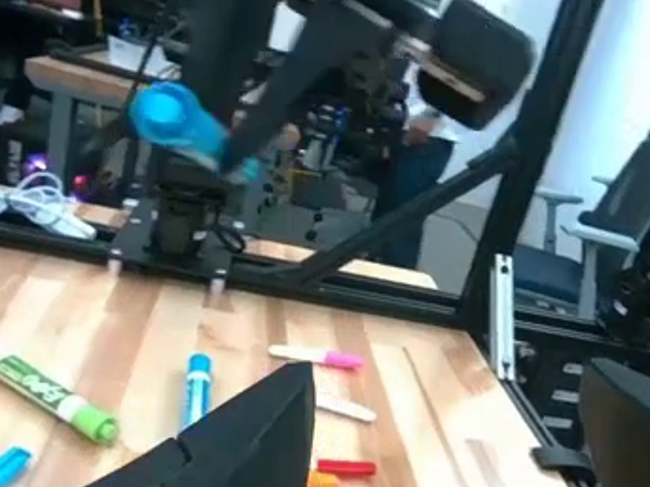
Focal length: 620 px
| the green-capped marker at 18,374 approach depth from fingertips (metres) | 0.28 |
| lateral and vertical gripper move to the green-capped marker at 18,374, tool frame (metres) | 0.28 left / 0.15 down |
